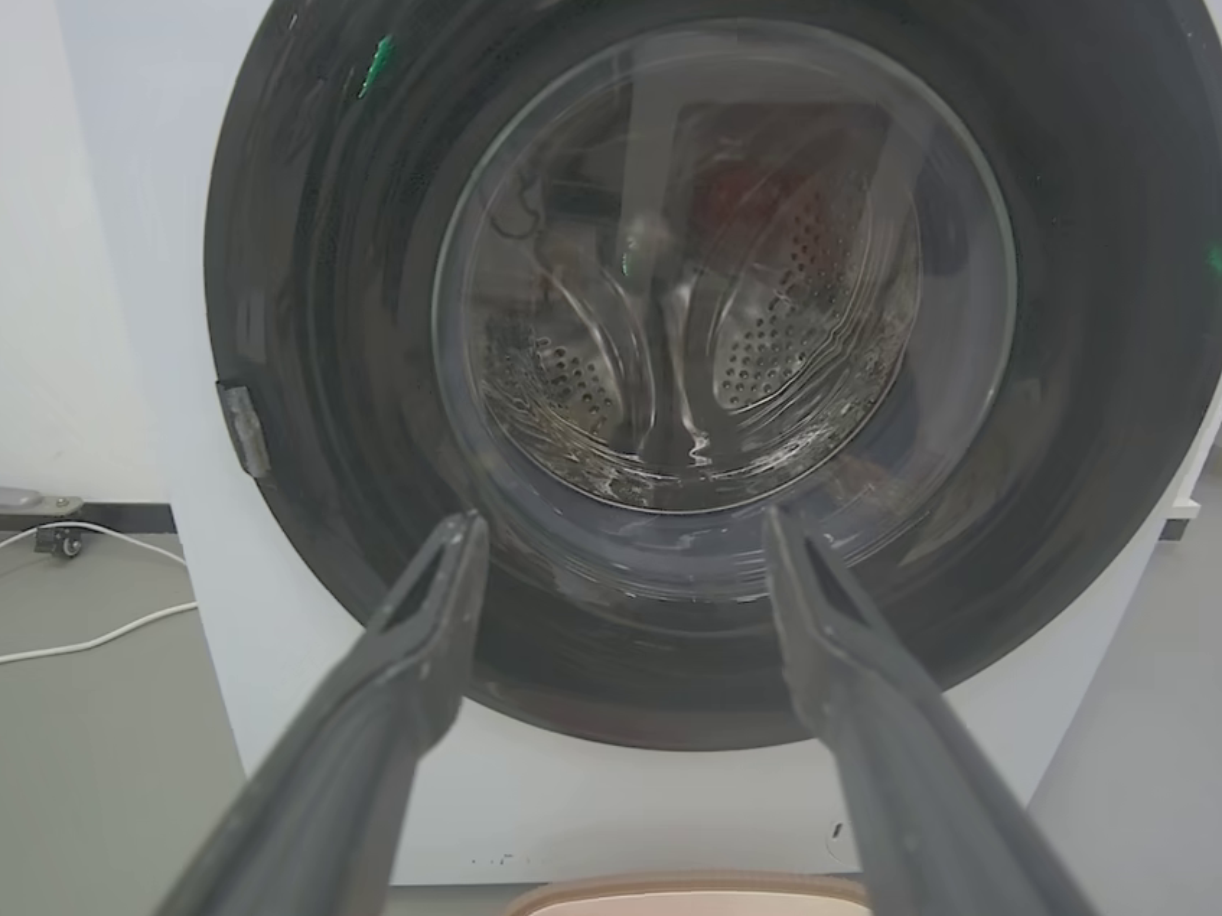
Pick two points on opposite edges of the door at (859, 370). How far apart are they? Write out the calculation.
Real span ≈ 49.4 cm
Endpoints: (217, 370), (1221, 370)
Apparent span = 1221 - 217 = 1004 px
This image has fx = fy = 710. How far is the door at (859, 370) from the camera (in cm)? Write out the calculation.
Distance from the camera = focal length × real span / apparent span = 710 × 49.4 / 1004 = 34.9 cm
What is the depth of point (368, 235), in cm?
32.7
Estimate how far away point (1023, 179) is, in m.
0.325
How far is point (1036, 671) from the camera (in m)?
0.502
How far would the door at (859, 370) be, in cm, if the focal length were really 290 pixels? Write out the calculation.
Distance from the camera = focal length × real span / apparent span = 290 × 49.4 / 1004 = 14.3 cm
